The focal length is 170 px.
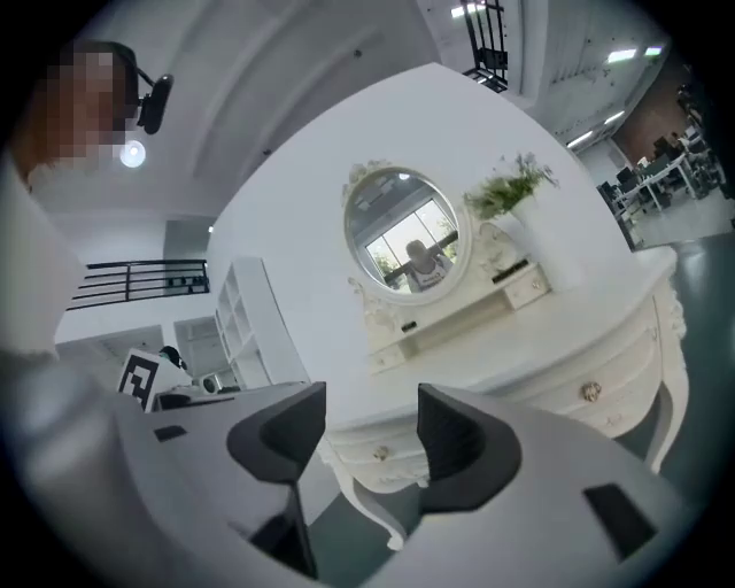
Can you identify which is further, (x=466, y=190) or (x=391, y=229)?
(x=391, y=229)

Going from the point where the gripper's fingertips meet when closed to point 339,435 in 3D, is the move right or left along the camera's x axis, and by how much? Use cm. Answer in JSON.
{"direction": "left", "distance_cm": 6.8}

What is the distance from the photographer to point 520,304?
0.395 m

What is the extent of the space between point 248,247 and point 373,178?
1393 mm

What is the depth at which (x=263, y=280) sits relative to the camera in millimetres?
1265

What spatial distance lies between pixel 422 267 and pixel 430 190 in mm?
316

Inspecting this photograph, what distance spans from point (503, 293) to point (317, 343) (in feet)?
3.177

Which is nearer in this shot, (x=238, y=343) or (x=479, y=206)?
(x=479, y=206)

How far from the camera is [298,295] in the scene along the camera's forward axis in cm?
106.4

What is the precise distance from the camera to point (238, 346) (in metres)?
1.371

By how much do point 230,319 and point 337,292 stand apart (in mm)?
1200

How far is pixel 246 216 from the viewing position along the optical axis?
1.444 m

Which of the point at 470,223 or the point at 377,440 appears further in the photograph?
the point at 470,223

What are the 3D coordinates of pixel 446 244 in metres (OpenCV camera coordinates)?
(0.286, -0.203, 0.601)

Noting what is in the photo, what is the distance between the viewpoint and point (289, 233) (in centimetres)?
106.1

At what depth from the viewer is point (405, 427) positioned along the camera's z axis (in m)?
0.288

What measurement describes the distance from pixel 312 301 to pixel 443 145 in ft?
3.343

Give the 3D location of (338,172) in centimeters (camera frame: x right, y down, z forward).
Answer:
(-17.2, -68.1, 80.9)

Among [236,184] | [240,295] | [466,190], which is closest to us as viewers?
[466,190]

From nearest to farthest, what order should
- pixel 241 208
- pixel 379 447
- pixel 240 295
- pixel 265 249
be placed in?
pixel 379 447, pixel 240 295, pixel 265 249, pixel 241 208

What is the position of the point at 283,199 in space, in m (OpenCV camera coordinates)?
(-0.637, -0.725, 1.086)

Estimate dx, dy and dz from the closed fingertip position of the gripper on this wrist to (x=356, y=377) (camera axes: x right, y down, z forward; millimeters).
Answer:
(-66, 380, 782)

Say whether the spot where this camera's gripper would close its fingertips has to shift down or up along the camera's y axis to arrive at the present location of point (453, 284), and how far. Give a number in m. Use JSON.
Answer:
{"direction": "up", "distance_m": 0.102}

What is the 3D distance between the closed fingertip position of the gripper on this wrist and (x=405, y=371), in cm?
52.4

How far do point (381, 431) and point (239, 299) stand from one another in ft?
4.401

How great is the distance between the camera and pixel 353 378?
2.957 ft

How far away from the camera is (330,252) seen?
88.5 cm
